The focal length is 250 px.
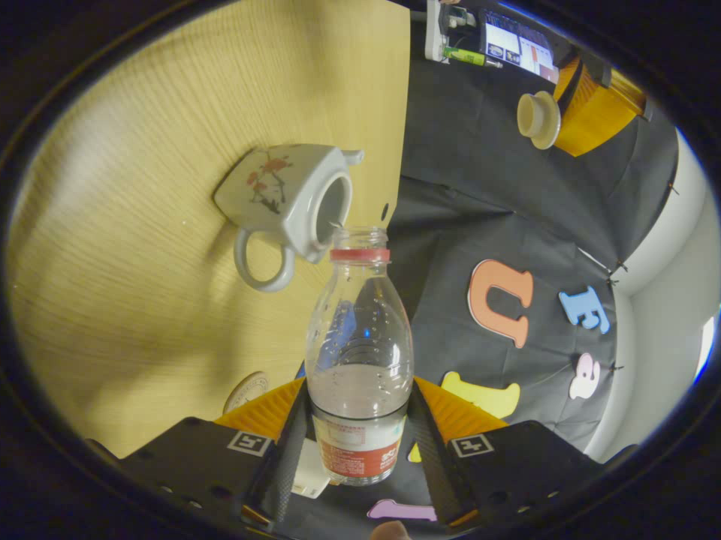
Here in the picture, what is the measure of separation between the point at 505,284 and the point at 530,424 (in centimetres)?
87.7

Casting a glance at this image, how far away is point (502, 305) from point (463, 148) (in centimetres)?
70.6

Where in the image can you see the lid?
(536, 118)

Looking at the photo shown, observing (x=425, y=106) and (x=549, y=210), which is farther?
(x=549, y=210)

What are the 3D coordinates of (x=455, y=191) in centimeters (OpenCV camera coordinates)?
(44.4, -42.1, 101.1)

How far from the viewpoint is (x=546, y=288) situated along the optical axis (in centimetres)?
81.3

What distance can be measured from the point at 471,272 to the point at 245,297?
0.775m

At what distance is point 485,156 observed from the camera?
30.23 inches

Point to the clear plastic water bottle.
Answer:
[359,352]

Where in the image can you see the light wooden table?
(128, 225)

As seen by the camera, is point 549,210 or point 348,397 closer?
point 348,397

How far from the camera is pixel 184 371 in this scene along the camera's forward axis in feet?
0.482

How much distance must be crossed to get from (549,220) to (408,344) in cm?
123.6

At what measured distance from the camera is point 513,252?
871 mm

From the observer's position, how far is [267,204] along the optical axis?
0.121 m

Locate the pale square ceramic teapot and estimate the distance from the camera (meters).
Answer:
(286, 199), 0.119 meters

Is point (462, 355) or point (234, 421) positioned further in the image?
point (462, 355)

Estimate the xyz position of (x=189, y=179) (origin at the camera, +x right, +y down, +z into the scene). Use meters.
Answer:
(-0.109, -0.066, 0.114)

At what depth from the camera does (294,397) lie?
4.29 inches

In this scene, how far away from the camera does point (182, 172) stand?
0.105m

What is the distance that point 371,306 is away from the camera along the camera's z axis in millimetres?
113
